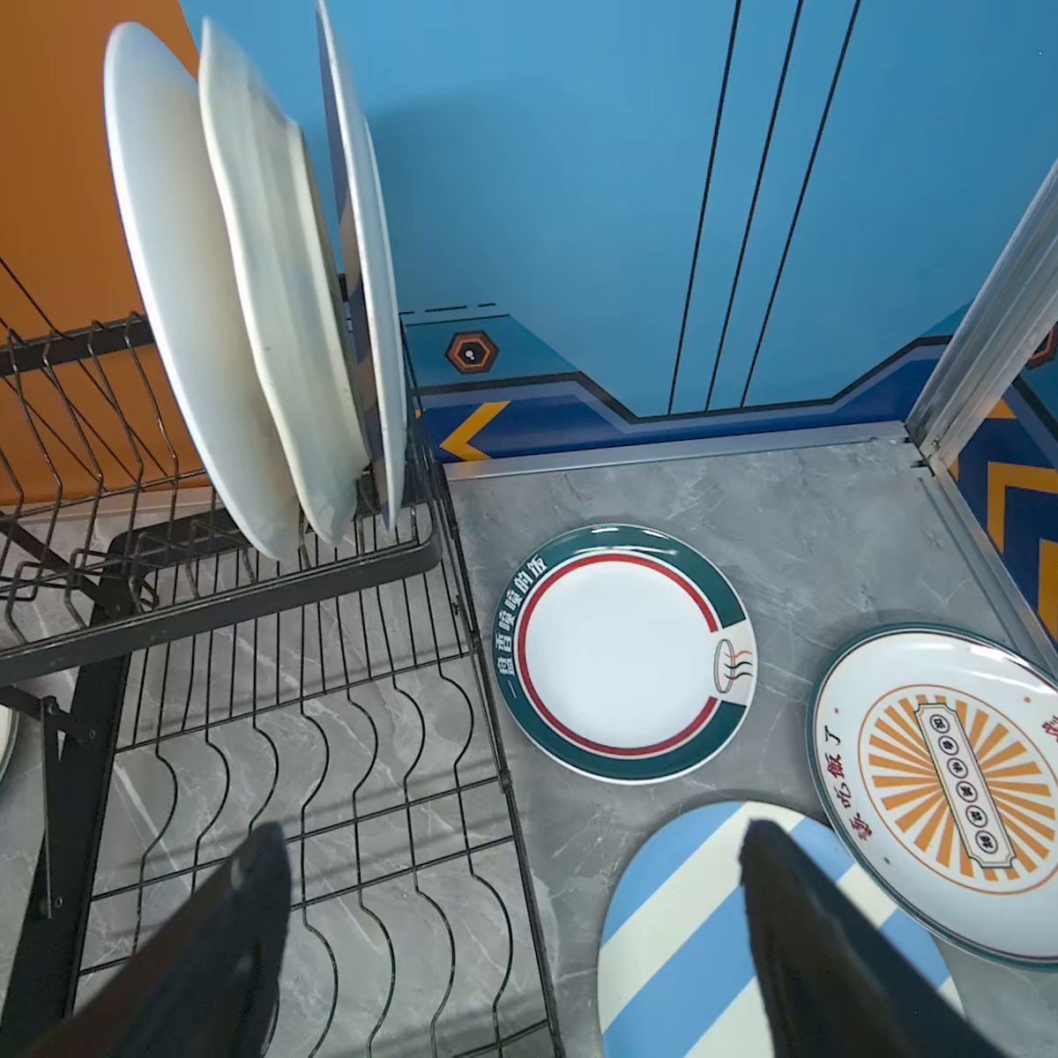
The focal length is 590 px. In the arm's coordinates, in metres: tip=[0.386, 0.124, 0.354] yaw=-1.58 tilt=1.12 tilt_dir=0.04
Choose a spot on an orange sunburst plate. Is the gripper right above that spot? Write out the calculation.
Orange sunburst plate: pixel (970, 797)
Going straight down, the gripper lands at: (564, 959)
Gap right in the image: about 0.274 m
Gap up in the image: about 0.080 m
Image right, in the arm's axes = (cos(yaw), sin(yaw)) = (cos(-1.58), sin(-1.58)) = (-0.009, -1.000)
Image up, in the arm's axes = (-sin(yaw), cos(yaw)) = (1.000, -0.009)
Move = gap right * image right + gap up * image up = 0.274 * (-0.009, -1.000) + 0.080 * (1.000, -0.009) = (0.078, -0.275) m
Goal = tip + move = (0.386, 0.124) + (0.078, -0.275) = (0.464, -0.151) m
Length of the move = sqrt(0.078^2 + (-0.275)^2) = 0.286 m
Lined up (within 0.02 m)? 0.286 >= 0.02, so no
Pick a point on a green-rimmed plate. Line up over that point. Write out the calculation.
Green-rimmed plate: pixel (625, 654)
Going straight down, the gripper lands at: (564, 959)
Gap right in the image: about 0.058 m
Gap up in the image: about 0.183 m
Image right, in the arm's axes = (cos(yaw), sin(yaw)) = (cos(-1.58), sin(-1.58)) = (-0.009, -1.000)
Image up, in the arm's axes = (-sin(yaw), cos(yaw)) = (1.000, -0.009)
Move = gap right * image right + gap up * image up = 0.058 * (-0.009, -1.000) + 0.183 * (1.000, -0.009) = (0.182, -0.060) m
Goal = tip + move = (0.386, 0.124) + (0.182, -0.060) = (0.568, 0.064) m
Length of the move = sqrt(0.182^2 + (-0.060)^2) = 0.192 m
Lined up to begin with (within 0.02 m)? 0.192 >= 0.02, so no
